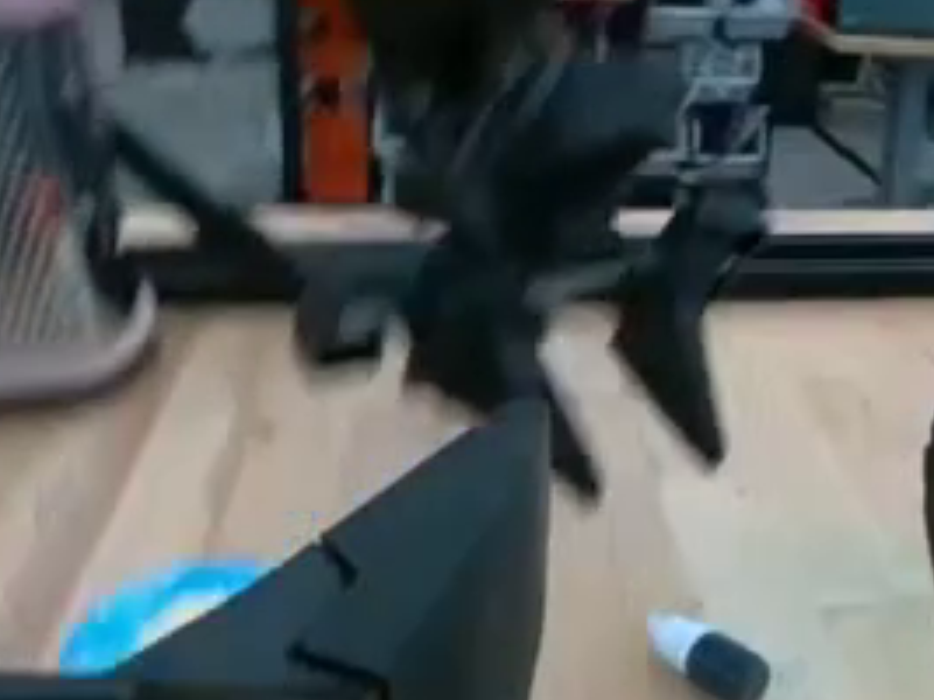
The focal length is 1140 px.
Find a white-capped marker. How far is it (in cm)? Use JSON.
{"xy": [708, 659], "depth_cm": 38.4}
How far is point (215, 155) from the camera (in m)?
3.011
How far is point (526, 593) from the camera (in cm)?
9.2
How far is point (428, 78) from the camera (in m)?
0.406
